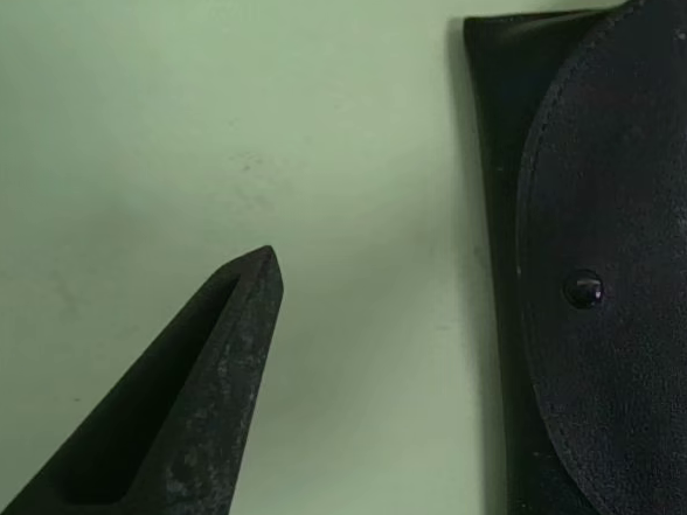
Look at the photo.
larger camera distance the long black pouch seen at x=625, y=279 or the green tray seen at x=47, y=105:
the green tray
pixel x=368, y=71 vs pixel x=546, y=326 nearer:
pixel x=546, y=326
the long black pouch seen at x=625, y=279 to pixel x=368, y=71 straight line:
98 millimetres
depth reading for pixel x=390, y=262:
223 millimetres
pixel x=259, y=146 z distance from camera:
225 millimetres
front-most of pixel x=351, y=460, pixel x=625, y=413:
pixel x=625, y=413
